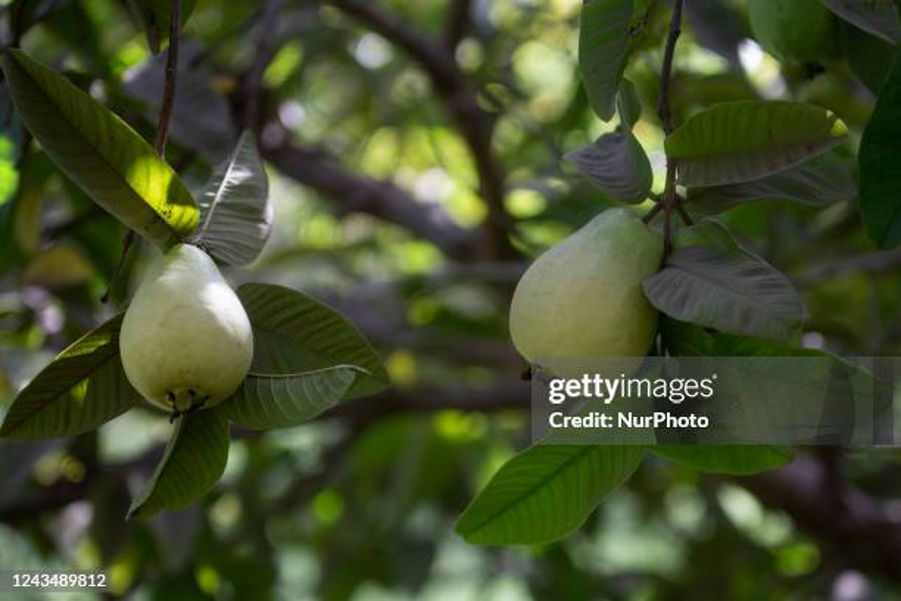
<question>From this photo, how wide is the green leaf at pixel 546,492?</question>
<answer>4.9 cm, roughly.</answer>
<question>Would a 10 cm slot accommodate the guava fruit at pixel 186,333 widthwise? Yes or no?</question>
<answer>Yes.</answer>
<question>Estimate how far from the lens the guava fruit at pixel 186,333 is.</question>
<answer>Roughly 84.8 cm from the viewpoint.</answer>
